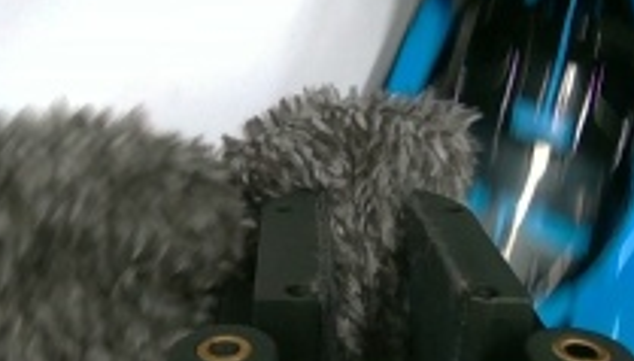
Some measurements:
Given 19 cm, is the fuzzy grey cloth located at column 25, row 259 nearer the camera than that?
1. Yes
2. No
1
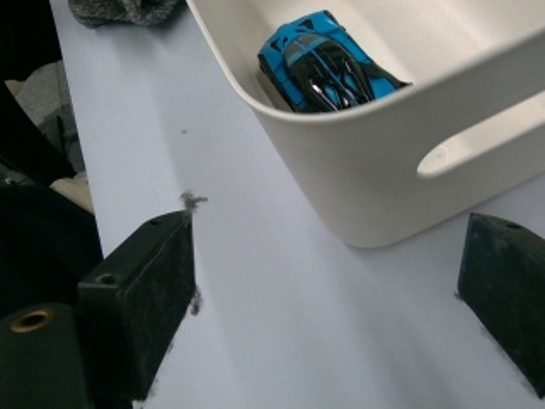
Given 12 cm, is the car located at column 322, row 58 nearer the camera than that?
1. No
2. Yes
1
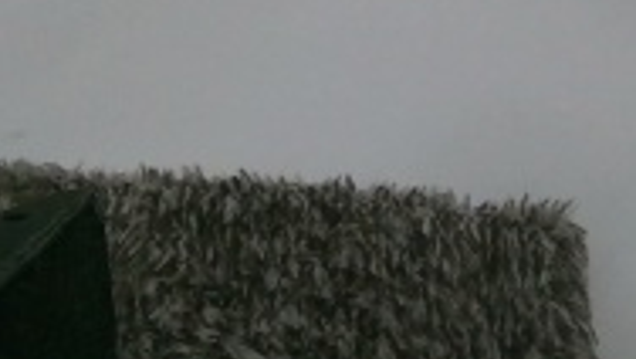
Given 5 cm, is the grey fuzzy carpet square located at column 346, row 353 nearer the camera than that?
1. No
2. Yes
1
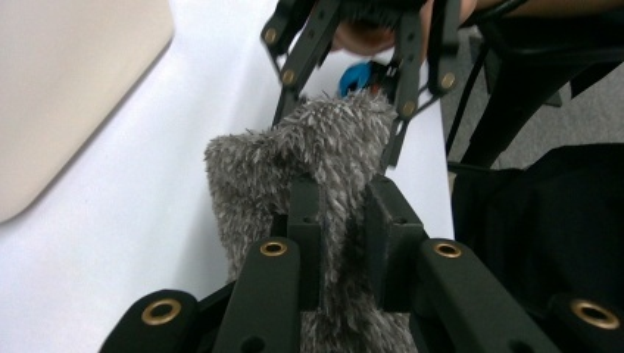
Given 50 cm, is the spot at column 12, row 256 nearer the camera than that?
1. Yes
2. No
1
